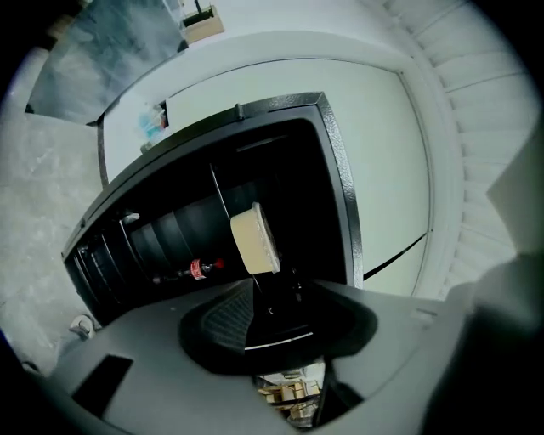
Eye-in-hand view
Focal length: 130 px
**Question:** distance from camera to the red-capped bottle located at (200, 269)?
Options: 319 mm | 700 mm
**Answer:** 319 mm

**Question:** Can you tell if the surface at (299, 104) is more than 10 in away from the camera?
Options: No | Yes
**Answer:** No

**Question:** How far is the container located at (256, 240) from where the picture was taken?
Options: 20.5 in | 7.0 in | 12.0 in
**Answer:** 7.0 in

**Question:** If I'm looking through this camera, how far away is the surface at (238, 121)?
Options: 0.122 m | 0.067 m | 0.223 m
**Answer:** 0.122 m

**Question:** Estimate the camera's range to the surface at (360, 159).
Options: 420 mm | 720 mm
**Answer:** 720 mm

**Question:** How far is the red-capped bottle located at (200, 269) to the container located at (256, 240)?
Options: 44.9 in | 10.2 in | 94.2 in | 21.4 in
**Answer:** 10.2 in

